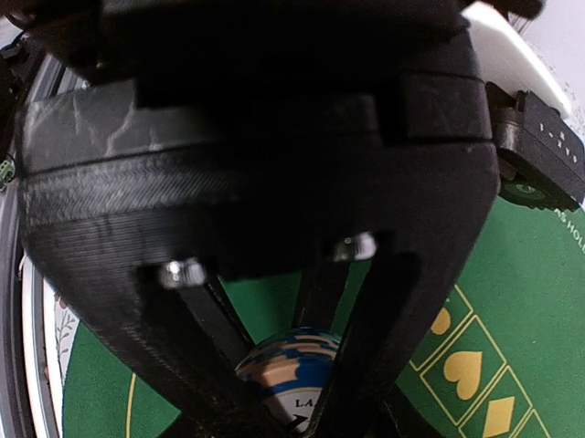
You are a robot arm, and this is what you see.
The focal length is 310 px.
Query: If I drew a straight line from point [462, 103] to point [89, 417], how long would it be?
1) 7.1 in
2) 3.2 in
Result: 1
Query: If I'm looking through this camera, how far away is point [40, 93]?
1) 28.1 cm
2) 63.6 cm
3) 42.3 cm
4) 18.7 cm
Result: 4
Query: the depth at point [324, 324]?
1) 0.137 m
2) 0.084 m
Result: 2
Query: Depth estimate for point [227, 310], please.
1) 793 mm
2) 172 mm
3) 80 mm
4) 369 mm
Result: 3
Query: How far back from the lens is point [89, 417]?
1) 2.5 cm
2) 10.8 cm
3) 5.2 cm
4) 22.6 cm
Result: 2
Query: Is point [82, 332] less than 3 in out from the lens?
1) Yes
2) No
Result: 2
